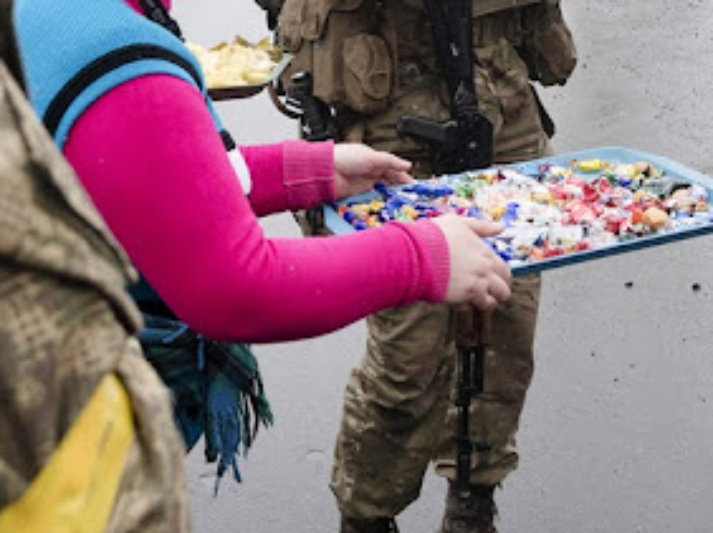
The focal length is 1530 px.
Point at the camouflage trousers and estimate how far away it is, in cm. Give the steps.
Location: (426, 344)
Endpoints: (400, 511), (496, 56)
Span in pixels = √((496 - 400)² + (511 - 56)²) = 465 px
Real span ≈ 69.2 cm
Distance from the camera = focal length · real span / span in pixels = 1530 · 69.2 / 465 = 227.7 cm
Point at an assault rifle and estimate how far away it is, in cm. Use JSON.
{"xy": [458, 152], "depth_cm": 241.5}
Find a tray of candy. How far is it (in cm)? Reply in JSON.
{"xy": [565, 203], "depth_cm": 204.6}
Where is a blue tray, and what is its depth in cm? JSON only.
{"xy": [706, 223], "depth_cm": 194.7}
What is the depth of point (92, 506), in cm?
97.5
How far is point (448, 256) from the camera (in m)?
1.67
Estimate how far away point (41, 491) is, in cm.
96.1
